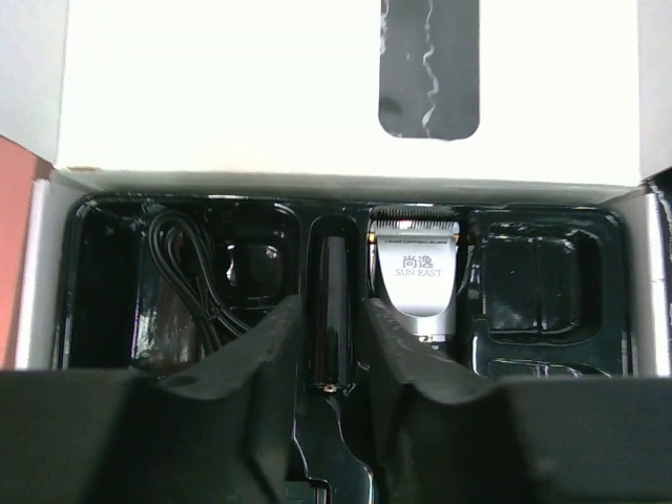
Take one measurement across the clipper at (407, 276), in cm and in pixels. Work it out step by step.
Physical size ≈ 4.0 cm
Edge pixels: (370, 275), (455, 278)
Apparent size = √((455 - 370)² + (278 - 275)²) = 85 px
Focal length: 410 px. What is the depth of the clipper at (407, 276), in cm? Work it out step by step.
Distance = focal length · physical size / apparent size = 410 · 4.0 / 85 = 19.3 cm
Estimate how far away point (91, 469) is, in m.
0.029
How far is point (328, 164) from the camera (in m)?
0.177
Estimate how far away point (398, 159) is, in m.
0.178
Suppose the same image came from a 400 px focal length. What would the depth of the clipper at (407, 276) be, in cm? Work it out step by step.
Distance = focal length · physical size / apparent size = 400 · 4.0 / 85 = 18.8 cm
